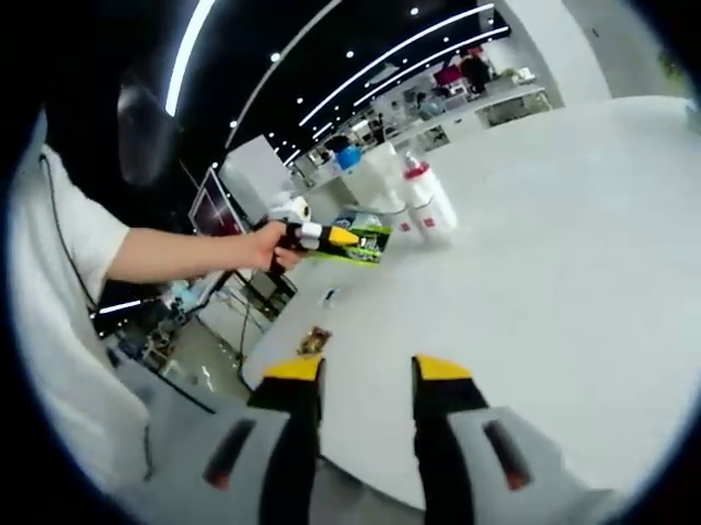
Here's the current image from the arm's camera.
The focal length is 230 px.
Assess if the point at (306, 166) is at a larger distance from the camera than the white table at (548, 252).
yes
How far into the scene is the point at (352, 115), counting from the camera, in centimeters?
about 492 cm
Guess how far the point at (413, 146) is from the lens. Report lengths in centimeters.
about 289 cm
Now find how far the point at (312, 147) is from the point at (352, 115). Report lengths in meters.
about 1.29 m
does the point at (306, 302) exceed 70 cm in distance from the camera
no
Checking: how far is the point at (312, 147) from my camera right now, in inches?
about 195 in
